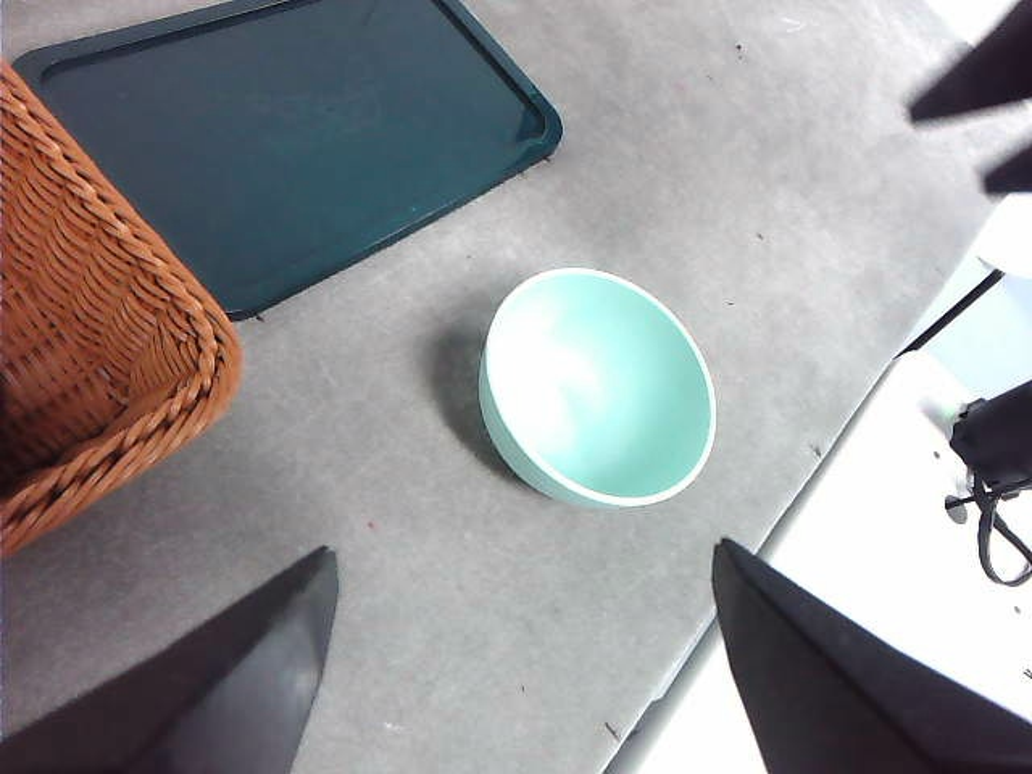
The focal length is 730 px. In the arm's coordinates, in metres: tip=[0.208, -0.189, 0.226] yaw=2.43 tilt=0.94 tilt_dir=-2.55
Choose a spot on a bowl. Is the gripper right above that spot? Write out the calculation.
Bowl: pixel (600, 389)
Going straight down, the gripper lands at: (353, 715)
Offset right in the image ≈ 0.115 m
Offset up in the image ≈ 0.169 m
Image right, in the arm's axes = (cos(yaw), sin(yaw)) = (cos(2.43), sin(2.43)) = (-0.757, 0.653)
Image up, in the arm's axes = (-sin(yaw), cos(yaw)) = (-0.653, -0.757)
Move = offset right × image right + offset up × image up = 0.115 × (-0.757, 0.653) + 0.169 × (-0.653, -0.757) = (-0.197, -0.053) m
Target = tip + move = (0.208, -0.189) + (-0.197, -0.053) = (0.011, -0.242) m
Length of the move = √((-0.197)² + (-0.053)²) = 0.204 m
Lined up (within 0.02 m)? 0.204 ≥ 0.02, so no
